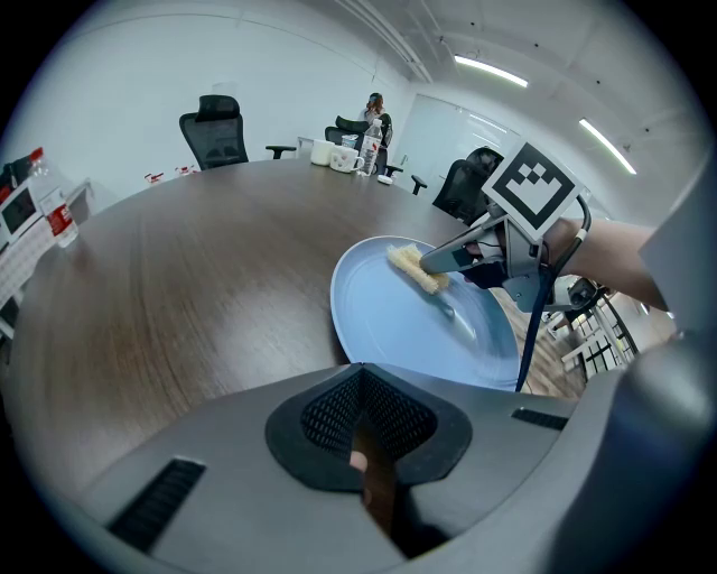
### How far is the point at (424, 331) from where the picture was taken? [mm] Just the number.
189

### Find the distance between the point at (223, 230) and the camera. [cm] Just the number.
21.5

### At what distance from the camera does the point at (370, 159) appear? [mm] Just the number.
620

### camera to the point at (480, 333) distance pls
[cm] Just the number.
20.3

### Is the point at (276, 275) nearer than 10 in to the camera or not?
yes

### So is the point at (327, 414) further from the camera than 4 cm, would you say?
yes

